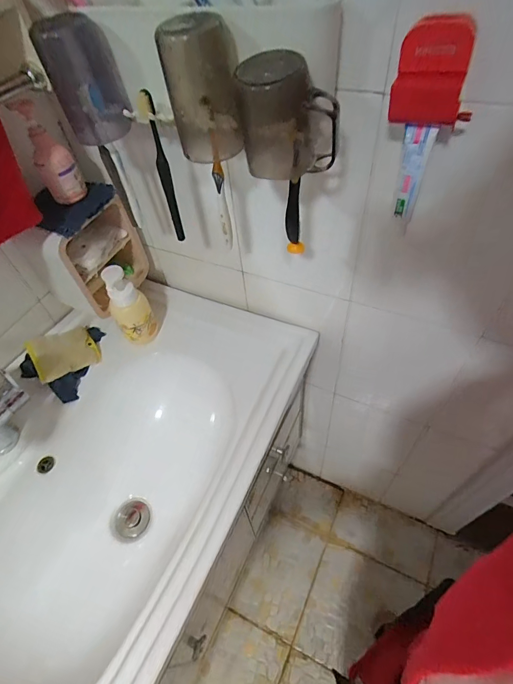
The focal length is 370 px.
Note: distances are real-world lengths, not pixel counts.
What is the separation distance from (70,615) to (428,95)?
80.8 centimetres

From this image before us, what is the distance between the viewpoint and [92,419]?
67.0 centimetres

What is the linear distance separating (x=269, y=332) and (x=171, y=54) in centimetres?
45.6

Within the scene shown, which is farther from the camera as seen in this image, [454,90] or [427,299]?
[427,299]

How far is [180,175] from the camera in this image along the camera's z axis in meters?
0.572

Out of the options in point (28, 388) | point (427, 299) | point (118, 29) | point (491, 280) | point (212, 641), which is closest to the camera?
point (118, 29)

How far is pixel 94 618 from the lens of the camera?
58.4 cm

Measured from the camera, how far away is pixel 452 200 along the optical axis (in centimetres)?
43.9

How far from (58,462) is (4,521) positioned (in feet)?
0.352

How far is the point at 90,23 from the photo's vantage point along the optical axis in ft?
1.284

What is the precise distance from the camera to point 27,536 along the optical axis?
1.942 ft

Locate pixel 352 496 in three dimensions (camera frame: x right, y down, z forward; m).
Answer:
(0.319, 0.512, 1.245)

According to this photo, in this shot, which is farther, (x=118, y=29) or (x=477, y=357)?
(x=477, y=357)

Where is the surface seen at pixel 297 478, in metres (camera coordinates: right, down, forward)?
(0.141, 0.471, 1.295)

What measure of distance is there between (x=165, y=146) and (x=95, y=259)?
21.8cm

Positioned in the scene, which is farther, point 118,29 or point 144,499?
point 144,499

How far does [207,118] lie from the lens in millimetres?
385

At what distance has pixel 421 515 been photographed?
1.132m

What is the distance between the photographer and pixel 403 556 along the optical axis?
3.700ft

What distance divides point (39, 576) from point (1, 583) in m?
0.049

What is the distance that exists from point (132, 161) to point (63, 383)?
1.299 feet

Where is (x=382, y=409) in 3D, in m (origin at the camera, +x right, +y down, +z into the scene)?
(0.275, 0.147, 0.818)

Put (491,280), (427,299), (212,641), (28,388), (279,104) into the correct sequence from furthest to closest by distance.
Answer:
1. (212,641)
2. (28,388)
3. (427,299)
4. (491,280)
5. (279,104)
